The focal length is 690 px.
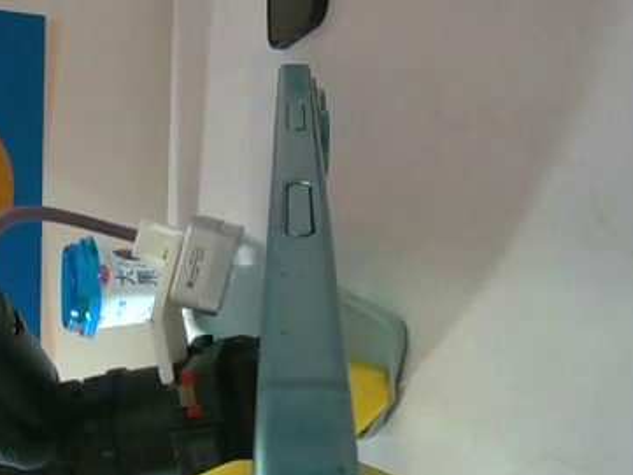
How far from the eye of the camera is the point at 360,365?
33.7cm

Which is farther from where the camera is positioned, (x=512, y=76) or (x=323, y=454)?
(x=512, y=76)

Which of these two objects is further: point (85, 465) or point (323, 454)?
point (85, 465)

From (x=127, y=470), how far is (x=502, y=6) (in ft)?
0.854

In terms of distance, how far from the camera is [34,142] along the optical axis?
0.770m

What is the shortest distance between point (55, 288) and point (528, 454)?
0.637 metres

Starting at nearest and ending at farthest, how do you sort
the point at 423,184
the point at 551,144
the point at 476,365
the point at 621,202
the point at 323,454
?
the point at 323,454, the point at 621,202, the point at 551,144, the point at 476,365, the point at 423,184

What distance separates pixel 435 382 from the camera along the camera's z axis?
12.34 inches

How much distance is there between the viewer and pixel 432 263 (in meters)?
0.318

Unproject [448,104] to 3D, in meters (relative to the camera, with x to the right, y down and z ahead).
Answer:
(0.058, -0.059, 0.311)

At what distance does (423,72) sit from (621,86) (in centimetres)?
11.5

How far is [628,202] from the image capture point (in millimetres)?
224

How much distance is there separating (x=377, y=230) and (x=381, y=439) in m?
0.108

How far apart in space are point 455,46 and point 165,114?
0.589 metres

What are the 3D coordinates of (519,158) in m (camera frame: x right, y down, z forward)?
(0.078, -0.030, 0.269)

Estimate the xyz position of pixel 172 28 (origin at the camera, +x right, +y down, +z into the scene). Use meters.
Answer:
(-0.176, -0.255, 0.840)

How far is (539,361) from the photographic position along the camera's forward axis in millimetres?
257

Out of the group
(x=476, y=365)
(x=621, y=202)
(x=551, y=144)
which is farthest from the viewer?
(x=476, y=365)

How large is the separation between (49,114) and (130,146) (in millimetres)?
97

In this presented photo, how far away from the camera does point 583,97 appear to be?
24.2 centimetres

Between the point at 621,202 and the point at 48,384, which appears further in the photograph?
the point at 48,384

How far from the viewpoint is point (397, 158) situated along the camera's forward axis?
13.64 inches

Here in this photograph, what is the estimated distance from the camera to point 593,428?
0.234 metres
